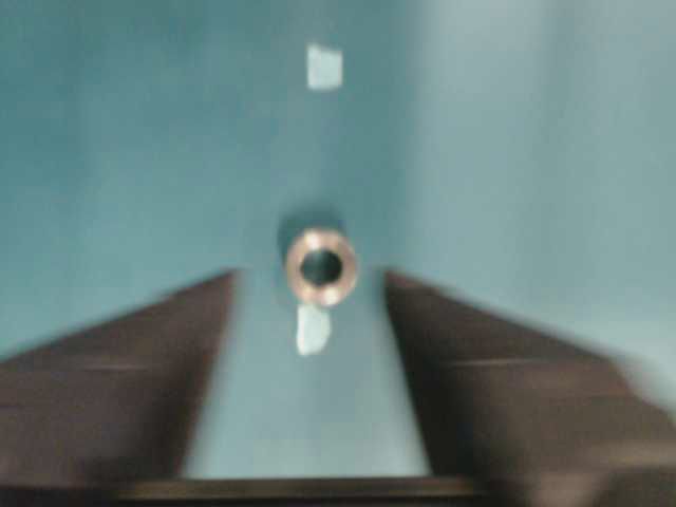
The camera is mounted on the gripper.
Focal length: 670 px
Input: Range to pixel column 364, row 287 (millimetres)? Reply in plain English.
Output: From the viewpoint of this photo, pixel column 364, row 287 is 222 millimetres away.
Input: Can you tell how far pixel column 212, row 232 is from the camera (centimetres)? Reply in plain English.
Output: Pixel column 212, row 232 sits 21.9 centimetres from the camera.
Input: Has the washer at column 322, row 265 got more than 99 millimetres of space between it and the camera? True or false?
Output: true
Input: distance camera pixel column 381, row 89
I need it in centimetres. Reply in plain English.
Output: Pixel column 381, row 89 is at a depth of 21.6 centimetres.
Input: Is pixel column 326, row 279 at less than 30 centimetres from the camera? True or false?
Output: true
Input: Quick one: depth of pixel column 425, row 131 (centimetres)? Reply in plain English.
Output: Measured from the camera, pixel column 425, row 131 is 21.7 centimetres away.
